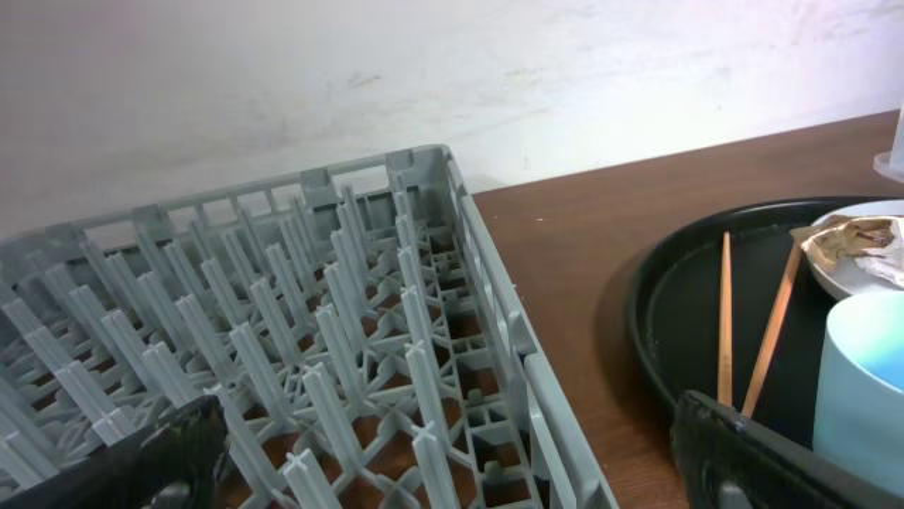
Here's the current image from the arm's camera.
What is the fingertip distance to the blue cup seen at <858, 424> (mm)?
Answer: 203
